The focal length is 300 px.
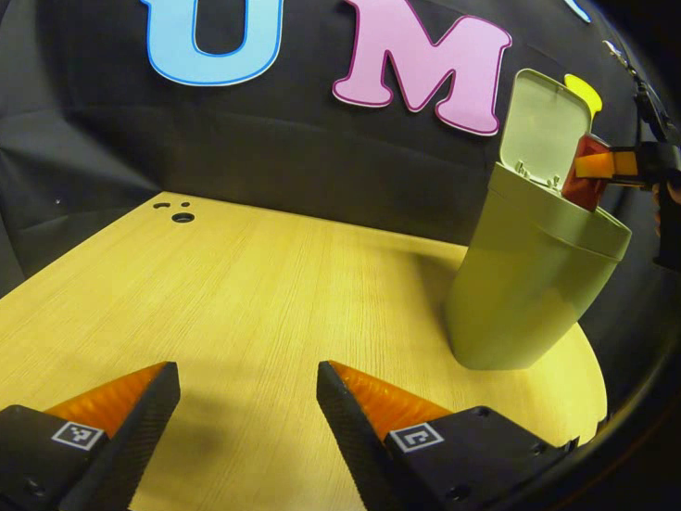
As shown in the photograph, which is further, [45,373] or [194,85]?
[194,85]

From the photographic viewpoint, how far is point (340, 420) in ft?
0.384

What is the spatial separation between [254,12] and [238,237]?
0.527 m

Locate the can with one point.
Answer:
[585, 182]

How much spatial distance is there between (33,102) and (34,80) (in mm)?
69

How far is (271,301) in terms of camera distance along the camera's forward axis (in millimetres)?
437

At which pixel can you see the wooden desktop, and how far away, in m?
(245, 292), 0.439 m

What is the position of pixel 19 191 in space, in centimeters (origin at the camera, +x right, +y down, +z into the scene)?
(-74.8, -16.8, 37.7)

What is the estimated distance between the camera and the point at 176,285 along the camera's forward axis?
404mm

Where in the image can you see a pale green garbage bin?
(524, 284)

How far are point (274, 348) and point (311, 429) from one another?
0.440ft

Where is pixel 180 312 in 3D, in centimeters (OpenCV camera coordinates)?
(-21.5, 9.5, 35.8)

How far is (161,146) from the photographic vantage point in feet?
1.743

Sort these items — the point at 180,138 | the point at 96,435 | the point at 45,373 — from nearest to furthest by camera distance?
1. the point at 96,435
2. the point at 45,373
3. the point at 180,138

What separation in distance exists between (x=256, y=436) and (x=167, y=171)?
64.6cm

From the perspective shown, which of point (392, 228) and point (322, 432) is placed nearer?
point (322, 432)

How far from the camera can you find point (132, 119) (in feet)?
1.533

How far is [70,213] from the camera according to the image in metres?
0.521

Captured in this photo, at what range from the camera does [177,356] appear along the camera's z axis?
0.297 meters

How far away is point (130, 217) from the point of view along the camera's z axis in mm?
539
